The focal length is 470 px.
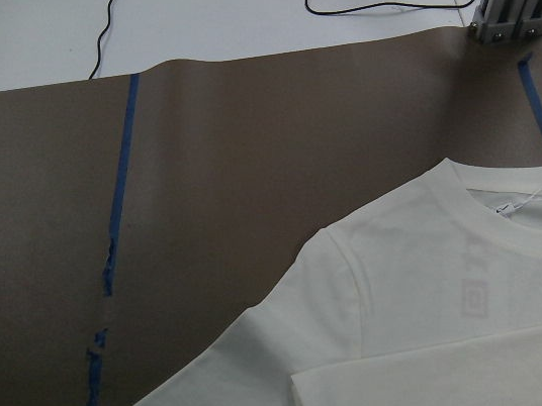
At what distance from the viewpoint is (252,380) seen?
13.69 inches

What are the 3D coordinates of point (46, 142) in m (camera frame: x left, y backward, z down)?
(0.234, -0.497, -0.063)

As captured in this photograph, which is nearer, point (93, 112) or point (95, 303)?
point (95, 303)

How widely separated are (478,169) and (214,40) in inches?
17.45

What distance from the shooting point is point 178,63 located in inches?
20.62

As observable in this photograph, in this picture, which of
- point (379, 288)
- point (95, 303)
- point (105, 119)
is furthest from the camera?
point (105, 119)

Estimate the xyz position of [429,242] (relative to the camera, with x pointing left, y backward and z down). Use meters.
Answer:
(-0.129, -0.376, 0.033)

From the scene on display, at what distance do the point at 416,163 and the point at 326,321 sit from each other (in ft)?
0.543

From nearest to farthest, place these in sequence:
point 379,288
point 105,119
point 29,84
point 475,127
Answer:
point 379,288 → point 475,127 → point 105,119 → point 29,84

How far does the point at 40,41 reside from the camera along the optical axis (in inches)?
29.40

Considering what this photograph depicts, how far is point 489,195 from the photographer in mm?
387

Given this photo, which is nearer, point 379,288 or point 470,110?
point 379,288

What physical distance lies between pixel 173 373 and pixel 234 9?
558 millimetres

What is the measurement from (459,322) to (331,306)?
0.096m

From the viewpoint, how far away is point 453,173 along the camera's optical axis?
0.403m

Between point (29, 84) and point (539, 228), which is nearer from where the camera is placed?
point (539, 228)

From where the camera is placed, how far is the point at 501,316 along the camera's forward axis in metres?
0.340

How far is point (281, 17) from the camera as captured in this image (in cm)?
69.5

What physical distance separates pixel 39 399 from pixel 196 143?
255 millimetres

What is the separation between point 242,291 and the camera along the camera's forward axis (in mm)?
384

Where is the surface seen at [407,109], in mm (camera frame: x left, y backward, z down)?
(-131, -446, -90)

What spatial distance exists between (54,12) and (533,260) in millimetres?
786

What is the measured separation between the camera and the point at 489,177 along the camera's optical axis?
1.300 ft
